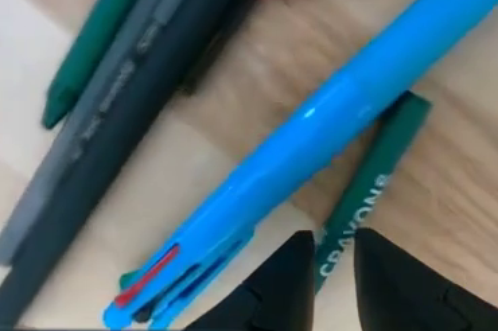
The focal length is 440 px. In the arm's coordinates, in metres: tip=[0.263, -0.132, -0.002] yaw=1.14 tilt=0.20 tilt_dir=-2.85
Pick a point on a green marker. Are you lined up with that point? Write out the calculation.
Green marker: at (372, 191)
Going straight down, the gripper lands at: (337, 244)
Gap right in the image: about 0.009 m
Gap up in the image: about 0.015 m
Image right, in the arm's axes = (cos(yaw), sin(yaw)) = (cos(1.14), sin(1.14)) = (0.418, 0.909)
Image up, in the arm's axes = (-sin(yaw), cos(yaw)) = (-0.909, 0.418)
Move = gap right * image right + gap up * image up = 0.009 * (0.418, 0.909) + 0.015 * (-0.909, 0.418) = (-0.010, 0.014) m
Goal = tip + move = (0.263, -0.132) + (-0.010, 0.014) = (0.253, -0.118) m
Distance to move = sqrt((-0.010)^2 + 0.014^2) = 0.017 m
Lined up (within 0.02 m)? 0.017 < 0.02, so yes
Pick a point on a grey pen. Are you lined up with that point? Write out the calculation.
Grey pen: at (105, 104)
Going straight down, the gripper lands at: (337, 244)
Gap right in the image: about -0.060 m
Gap up in the image: about 0.036 m
Image right, in the arm's axes = (cos(yaw), sin(yaw)) = (cos(1.14), sin(1.14)) = (0.418, 0.909)
Image up, in the arm's axes = (-sin(yaw), cos(yaw)) = (-0.909, 0.418)
Move = gap right * image right + gap up * image up = -0.060 * (0.418, 0.909) + 0.036 * (-0.909, 0.418) = (-0.058, -0.039) m
Goal = tip + move = (0.263, -0.132) + (-0.058, -0.039) = (0.205, -0.171) m
Distance to move = sqrt((-0.058)^2 + (-0.039)^2) = 0.070 m
Lined up (within 0.02 m)? 0.070 >= 0.02, so no
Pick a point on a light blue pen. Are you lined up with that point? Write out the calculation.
Light blue pen: at (333, 131)
Going straight down, the gripper lands at: (337, 244)
Gap right in the image: about -0.001 m
Gap up in the image: about 0.031 m
Image right, in the arm's axes = (cos(yaw), sin(yaw)) = (cos(1.14), sin(1.14)) = (0.418, 0.909)
Image up, in the arm's axes = (-sin(yaw), cos(yaw)) = (-0.909, 0.418)
Move = gap right * image right + gap up * image up = -0.001 * (0.418, 0.909) + 0.031 * (-0.909, 0.418) = (-0.029, 0.012) m
Goal = tip + move = (0.263, -0.132) + (-0.029, 0.012) = (0.234, -0.120) m
Distance to move = sqrt((-0.029)^2 + 0.012^2) = 0.031 m
Lined up (within 0.02 m)? 0.031 >= 0.02, so no
